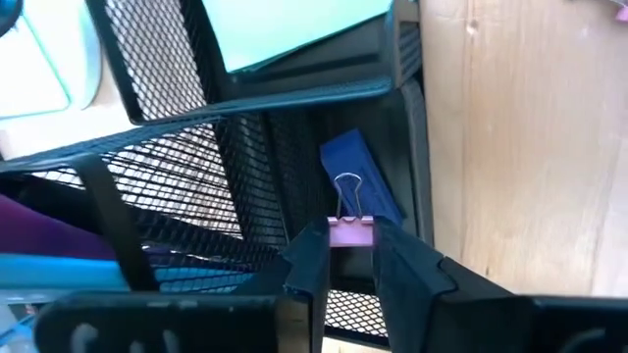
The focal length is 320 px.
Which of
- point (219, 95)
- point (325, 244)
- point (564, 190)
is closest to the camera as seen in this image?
point (325, 244)

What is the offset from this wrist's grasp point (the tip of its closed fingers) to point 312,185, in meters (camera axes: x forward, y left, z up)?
(0.038, 0.012, 0.016)

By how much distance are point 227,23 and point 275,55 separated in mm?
22

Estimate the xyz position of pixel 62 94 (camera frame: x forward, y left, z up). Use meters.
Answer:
(0.201, 0.163, 0.054)

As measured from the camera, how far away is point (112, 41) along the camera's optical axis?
4.52 inches

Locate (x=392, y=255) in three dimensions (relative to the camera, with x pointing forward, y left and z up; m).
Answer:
(0.085, -0.020, -0.020)

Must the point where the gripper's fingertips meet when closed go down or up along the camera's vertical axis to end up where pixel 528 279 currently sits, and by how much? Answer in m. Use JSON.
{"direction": "down", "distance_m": 0.022}

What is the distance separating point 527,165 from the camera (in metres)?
0.12

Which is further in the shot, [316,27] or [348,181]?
[348,181]

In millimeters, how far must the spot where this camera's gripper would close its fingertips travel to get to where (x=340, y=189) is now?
36

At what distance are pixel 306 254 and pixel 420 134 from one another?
7.2 centimetres

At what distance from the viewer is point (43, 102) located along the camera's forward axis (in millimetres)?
215

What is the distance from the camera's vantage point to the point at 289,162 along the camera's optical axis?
146mm

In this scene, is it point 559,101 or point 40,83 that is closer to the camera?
point 559,101

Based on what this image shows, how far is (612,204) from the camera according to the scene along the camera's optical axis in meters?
0.11

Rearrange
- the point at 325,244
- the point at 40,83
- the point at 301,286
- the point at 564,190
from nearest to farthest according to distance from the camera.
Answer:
the point at 301,286
the point at 325,244
the point at 564,190
the point at 40,83

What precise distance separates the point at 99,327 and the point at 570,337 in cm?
5.3

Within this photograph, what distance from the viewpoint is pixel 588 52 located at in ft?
0.32

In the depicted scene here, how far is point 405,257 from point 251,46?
0.10m

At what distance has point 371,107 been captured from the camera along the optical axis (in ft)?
0.42

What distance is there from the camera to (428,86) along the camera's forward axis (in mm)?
119

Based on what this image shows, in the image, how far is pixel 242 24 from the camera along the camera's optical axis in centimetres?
12.2

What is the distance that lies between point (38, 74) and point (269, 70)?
0.572ft

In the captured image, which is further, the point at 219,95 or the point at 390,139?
the point at 219,95

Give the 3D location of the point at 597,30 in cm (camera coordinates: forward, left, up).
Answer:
(9.5, -8.5, 4.5)

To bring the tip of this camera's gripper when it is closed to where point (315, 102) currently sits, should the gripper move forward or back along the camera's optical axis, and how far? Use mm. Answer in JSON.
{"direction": "back", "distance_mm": 23}
